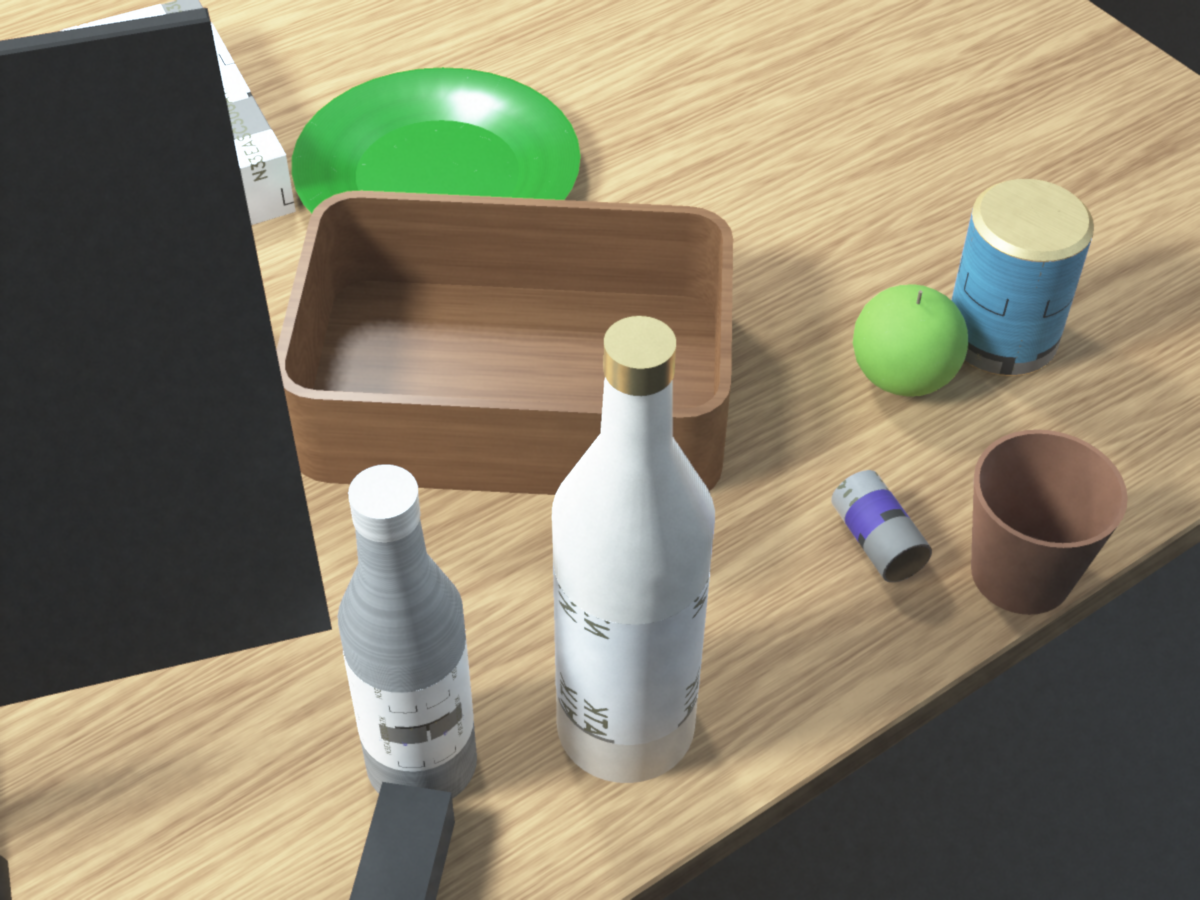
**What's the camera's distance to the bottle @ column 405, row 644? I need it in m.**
~0.786 m.

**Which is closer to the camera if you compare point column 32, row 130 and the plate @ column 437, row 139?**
Point column 32, row 130.

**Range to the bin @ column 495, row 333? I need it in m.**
~1.119 m.

